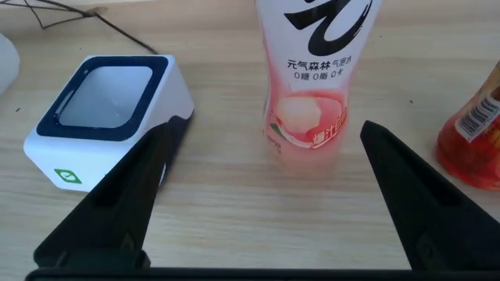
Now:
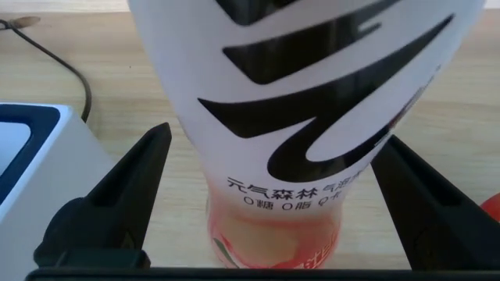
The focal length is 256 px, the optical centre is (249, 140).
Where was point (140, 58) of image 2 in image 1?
[193, 34]
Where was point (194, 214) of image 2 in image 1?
[249, 131]
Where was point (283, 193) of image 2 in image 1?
[314, 64]
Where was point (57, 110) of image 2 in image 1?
[166, 58]
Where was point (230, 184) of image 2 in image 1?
[289, 65]
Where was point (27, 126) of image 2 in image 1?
[150, 69]
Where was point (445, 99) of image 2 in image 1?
[442, 56]
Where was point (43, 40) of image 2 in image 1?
[115, 24]
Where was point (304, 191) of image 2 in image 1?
[323, 63]
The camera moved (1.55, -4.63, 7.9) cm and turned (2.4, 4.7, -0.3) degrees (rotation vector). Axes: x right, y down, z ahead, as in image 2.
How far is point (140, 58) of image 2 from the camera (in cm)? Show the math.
Same point in image 1: (193, 34)
Lens distortion: small
Without the rotation = (193, 34) rotated by (-2.4, -4.7, 0.3) degrees = (172, 44)
Disparity in x = 172 - 140 = 32 px
Pixels from centre = 172 - 249 = -77 px
Depth = (focal length * move right - pixels from centre * move ahead) / disparity = (256 * 1.55 - (-77) * 7.9) / 32 = (396.8 - (-608.3)) / 32 = 1005.1 / 32 = 31.4 cm
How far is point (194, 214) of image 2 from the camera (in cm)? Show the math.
Same point in image 1: (249, 131)
Lens distortion: small
Without the rotation = (249, 131) rotated by (-2.4, -4.7, 0.3) degrees = (228, 142)
Disparity in y = 142 - 214 = -72 px
Pixels from centre = 142 - 140 = 2 px
Depth = (focal length * move down - pixels from centre * move ahead) / disparity = (256 * (-4.63) - 2 * 7.9) / (-72) = (-1185.28 - 15.8) / (-72) = -1201.08 / (-72) = 16.7 cm
